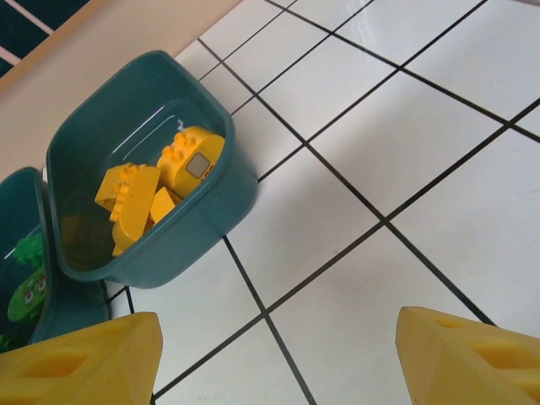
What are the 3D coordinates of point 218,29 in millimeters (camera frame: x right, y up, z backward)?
(-70, 242, -455)

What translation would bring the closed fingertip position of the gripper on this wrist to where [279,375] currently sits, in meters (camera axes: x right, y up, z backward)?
(0.004, -0.067, -0.105)

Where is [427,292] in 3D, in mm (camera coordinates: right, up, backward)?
(88, -48, -185)

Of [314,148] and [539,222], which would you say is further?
[314,148]

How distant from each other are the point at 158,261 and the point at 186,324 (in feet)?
0.169

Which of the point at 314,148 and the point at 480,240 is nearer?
the point at 480,240

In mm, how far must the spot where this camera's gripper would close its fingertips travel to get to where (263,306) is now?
136

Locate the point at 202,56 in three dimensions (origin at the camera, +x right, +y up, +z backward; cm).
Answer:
(-8.8, 19.8, -43.7)

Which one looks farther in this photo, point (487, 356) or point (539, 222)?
point (539, 222)

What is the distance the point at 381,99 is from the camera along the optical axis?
0.268 metres

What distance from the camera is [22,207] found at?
37.5cm

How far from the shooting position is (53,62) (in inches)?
16.31

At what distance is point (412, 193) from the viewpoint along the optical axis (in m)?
0.218

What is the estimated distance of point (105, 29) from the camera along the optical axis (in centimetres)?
41.8

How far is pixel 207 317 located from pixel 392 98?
220 mm

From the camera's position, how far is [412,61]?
0.273 m

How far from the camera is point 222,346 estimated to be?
22.4 cm

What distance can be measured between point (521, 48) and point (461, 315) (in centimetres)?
19.6

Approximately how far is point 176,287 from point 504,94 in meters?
0.276

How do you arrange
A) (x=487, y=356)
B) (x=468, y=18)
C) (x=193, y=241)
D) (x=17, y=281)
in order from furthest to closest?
(x=17, y=281), (x=468, y=18), (x=193, y=241), (x=487, y=356)

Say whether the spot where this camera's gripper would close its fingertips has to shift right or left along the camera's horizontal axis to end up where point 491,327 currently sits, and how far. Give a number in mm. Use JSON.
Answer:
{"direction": "right", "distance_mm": 48}

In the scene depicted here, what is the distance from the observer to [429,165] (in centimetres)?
22.2

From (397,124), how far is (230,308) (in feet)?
0.599

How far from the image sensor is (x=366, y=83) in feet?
0.931

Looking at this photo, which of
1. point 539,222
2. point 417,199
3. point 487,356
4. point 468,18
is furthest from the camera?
point 468,18

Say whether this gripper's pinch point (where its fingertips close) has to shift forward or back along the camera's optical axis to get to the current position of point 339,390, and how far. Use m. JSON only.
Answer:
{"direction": "forward", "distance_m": 0.088}

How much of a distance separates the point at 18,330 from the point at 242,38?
39.6 cm
